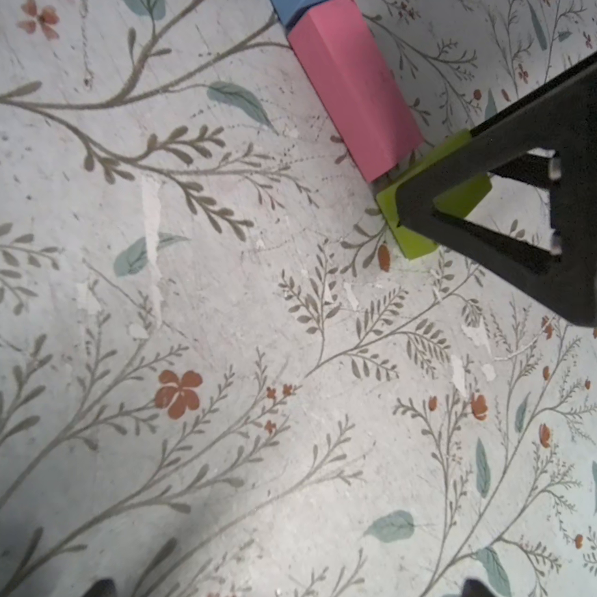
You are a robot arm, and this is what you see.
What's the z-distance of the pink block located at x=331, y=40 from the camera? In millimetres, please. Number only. 168
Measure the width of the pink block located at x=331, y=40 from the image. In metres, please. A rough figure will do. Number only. 0.03
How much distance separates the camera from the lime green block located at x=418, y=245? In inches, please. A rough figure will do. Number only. 8
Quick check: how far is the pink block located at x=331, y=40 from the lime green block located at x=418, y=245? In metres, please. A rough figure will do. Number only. 0.08
